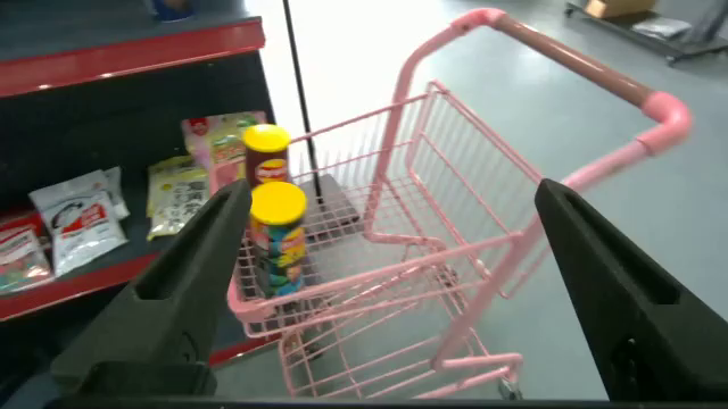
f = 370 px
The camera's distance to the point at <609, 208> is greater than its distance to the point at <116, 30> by 101 centimeters.
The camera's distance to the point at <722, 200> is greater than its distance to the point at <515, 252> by 110 centimeters.
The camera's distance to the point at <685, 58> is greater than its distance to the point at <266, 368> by 137 centimeters.
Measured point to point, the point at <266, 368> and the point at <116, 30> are 91 centimeters apart.
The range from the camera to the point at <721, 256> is 140 centimeters.
